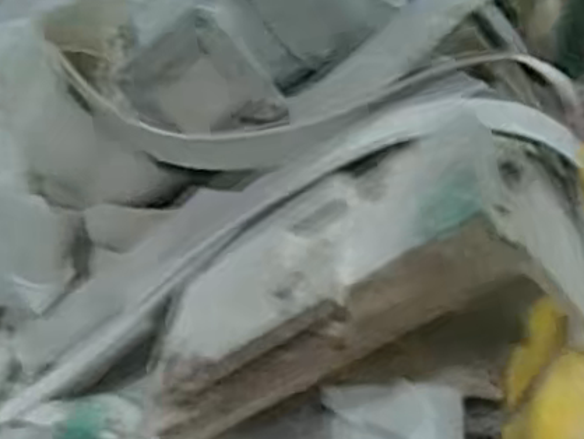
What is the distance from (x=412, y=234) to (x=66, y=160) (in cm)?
38.9

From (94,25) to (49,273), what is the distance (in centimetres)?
22.0

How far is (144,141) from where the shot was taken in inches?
29.37

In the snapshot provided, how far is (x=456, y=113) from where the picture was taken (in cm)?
65.4

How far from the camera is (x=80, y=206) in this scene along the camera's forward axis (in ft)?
2.772

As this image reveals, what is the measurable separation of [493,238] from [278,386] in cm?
18.7

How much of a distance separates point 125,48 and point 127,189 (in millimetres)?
134

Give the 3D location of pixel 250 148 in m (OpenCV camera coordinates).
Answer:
(-0.032, -0.055, 0.729)

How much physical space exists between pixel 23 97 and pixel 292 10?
11.02 inches

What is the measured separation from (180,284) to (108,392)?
0.158 metres

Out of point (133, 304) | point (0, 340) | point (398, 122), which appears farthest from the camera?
point (0, 340)

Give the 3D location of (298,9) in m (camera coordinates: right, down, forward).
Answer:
(0.005, -0.160, 0.708)

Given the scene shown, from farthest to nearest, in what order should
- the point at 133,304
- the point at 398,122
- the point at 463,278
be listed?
the point at 133,304
the point at 398,122
the point at 463,278

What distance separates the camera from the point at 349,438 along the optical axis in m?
0.796

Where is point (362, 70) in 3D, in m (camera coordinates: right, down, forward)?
(0.055, -0.115, 0.724)

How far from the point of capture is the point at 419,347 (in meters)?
0.849

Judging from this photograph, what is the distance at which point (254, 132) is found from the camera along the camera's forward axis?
721mm

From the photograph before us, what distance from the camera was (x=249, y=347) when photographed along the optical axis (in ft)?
1.924

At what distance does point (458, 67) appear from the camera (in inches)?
27.72

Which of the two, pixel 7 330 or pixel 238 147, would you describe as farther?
pixel 7 330

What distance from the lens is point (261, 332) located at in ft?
1.906

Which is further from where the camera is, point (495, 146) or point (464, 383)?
point (464, 383)

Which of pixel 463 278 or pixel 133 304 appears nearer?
pixel 463 278
